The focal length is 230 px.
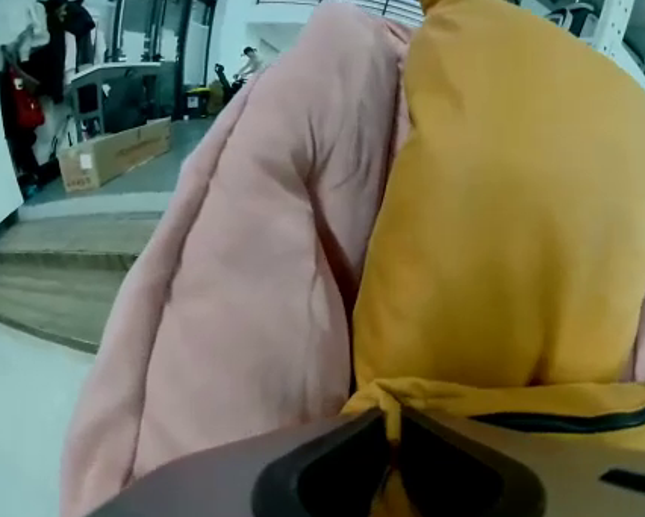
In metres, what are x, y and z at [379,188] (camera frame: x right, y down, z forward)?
(0.058, -0.076, 0.239)

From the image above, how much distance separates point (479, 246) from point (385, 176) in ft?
0.478

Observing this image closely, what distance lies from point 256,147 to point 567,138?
21.9 centimetres

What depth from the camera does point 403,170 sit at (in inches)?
6.21

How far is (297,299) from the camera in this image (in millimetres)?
145

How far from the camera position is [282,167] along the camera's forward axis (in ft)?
0.556

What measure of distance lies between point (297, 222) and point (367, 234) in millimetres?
94

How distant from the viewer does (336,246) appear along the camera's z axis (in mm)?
217

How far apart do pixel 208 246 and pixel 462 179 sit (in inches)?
6.17

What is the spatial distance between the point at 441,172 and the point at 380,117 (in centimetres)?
13.2

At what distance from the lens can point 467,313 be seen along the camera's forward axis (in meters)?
0.132

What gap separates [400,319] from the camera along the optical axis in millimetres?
154

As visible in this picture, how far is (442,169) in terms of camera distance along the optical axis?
133 mm

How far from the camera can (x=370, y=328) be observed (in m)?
0.175

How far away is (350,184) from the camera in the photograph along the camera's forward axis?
0.214m

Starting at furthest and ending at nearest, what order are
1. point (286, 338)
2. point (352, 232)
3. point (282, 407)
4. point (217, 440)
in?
point (352, 232)
point (286, 338)
point (282, 407)
point (217, 440)

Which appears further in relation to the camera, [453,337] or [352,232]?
[352,232]

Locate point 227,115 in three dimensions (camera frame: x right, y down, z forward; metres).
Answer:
(-0.076, -0.109, 0.169)

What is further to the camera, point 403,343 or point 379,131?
point 379,131

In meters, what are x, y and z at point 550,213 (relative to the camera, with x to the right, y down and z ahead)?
(0.148, -0.038, 0.106)

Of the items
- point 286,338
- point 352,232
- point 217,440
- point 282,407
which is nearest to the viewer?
point 217,440

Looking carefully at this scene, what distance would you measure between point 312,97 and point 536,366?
29.5 cm

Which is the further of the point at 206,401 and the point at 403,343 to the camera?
the point at 403,343
